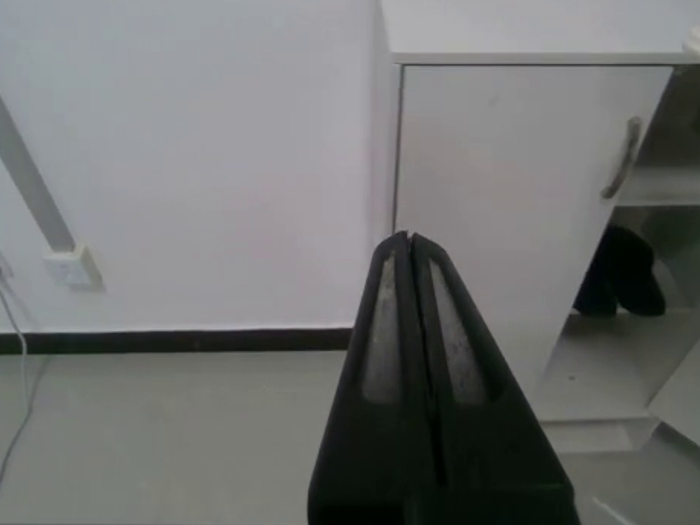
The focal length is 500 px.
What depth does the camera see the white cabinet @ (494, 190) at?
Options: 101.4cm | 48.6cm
48.6cm
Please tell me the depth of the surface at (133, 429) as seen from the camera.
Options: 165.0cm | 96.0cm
96.0cm
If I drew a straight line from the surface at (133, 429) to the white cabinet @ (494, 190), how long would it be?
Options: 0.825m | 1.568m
0.825m
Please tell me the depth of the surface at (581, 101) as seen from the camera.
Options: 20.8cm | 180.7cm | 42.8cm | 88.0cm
42.8cm
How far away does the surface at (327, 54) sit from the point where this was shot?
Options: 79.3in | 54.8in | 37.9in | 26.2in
26.2in
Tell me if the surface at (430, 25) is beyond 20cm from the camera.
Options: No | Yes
Yes
